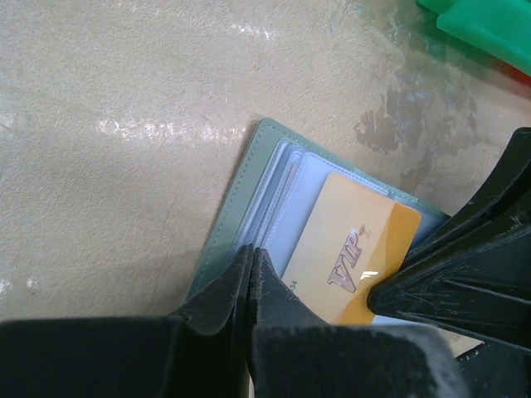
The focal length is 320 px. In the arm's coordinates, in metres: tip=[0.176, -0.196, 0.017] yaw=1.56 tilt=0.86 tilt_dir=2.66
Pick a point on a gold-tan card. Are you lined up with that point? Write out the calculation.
Gold-tan card: pixel (357, 238)
Going straight down, the gripper lands at: (242, 249)
Gap right in the picture ≈ 0.051 m
Gap up in the picture ≈ 0.006 m
Picture right, in the arm's axes = (cos(yaw), sin(yaw)) = (cos(1.56), sin(1.56)) = (0.011, 1.000)
Picture up, in the arm's axes = (-sin(yaw), cos(yaw)) = (-1.000, 0.011)
Move = gap right × picture right + gap up × picture up = 0.051 × (0.011, 1.000) + 0.006 × (-1.000, 0.011) = (-0.005, 0.051) m
New position = tip + move = (0.176, -0.196) + (-0.005, 0.051) = (0.171, -0.145) m
Distance to move = √((-0.005)² + 0.051²) = 0.051 m
Lined up (within 0.02 m)? 0.051 ≥ 0.02, so no
